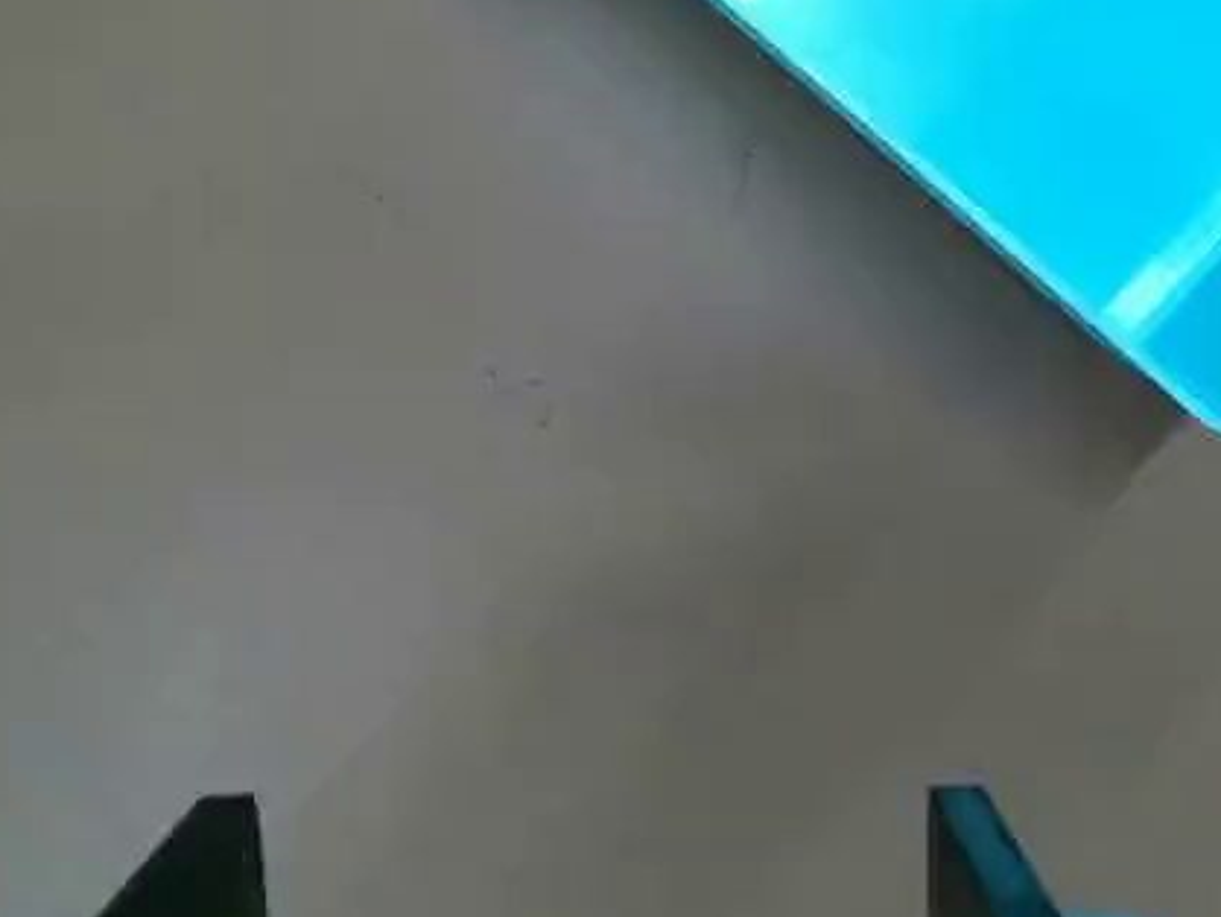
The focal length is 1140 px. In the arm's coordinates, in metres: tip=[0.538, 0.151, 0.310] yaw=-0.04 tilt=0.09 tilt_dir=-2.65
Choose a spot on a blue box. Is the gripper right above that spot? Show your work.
Blue box: pixel (1105, 16)
Spot straight below the gripper: (705, 413)
Error right in the image ≈ 0.151 m
Error up in the image ≈ 0.151 m
Image right, in the arm's axes = (cos(yaw), sin(yaw)) = (cos(-0.04), sin(-0.04)) = (0.999, -0.040)
Image up, in the arm's axes = (-sin(yaw), cos(yaw)) = (0.040, 0.999)
Move = error right · image right + error up · image up = 0.151 · (0.999, -0.040) + 0.151 · (0.040, 0.999) = (0.157, 0.145) m
Target = tip + move = (0.538, 0.151) + (0.157, 0.145) = (0.695, 0.296) m
Length of the move = √(0.157² + 0.145²) = 0.214 m
Lined up (within 0.02 m)? 0.214 ≥ 0.02, so no
